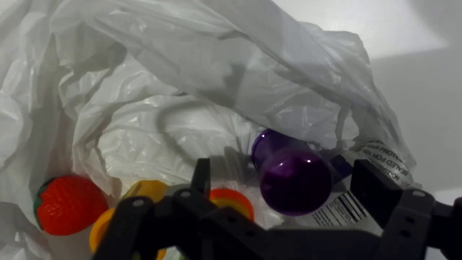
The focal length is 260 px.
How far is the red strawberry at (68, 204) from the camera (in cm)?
19.1
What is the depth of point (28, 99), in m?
0.15
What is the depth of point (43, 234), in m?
0.19
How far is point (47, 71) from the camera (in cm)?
15.6
